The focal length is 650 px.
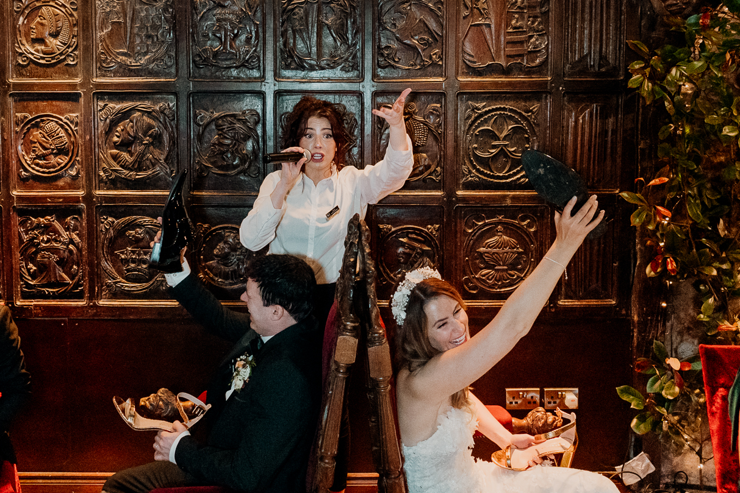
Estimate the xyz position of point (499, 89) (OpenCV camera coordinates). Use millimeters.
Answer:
(638, -784, 3277)

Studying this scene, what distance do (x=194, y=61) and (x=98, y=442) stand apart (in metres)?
2.05

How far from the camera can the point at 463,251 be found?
11.0 ft

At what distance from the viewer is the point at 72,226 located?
10.6ft

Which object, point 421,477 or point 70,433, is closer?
point 421,477

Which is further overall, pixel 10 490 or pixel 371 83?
pixel 371 83

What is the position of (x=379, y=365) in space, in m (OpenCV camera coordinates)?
(0.02, 0.32, 1.77)

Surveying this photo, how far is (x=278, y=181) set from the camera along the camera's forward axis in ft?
9.02

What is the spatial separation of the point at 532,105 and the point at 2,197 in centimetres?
273

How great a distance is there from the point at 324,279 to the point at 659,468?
6.90ft

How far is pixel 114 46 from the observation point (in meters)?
3.14

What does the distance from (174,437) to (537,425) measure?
133 centimetres

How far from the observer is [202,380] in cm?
335

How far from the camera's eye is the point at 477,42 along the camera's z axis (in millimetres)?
3262

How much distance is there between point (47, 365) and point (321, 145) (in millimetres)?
1858

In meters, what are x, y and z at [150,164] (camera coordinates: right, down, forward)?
(-1.12, -0.42, 3.20)

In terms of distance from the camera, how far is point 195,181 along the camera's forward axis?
3.22m

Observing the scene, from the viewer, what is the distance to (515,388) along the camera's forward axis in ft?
11.3

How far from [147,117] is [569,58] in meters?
2.13

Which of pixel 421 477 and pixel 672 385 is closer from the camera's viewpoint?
pixel 421 477

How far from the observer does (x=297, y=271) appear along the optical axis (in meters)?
2.11
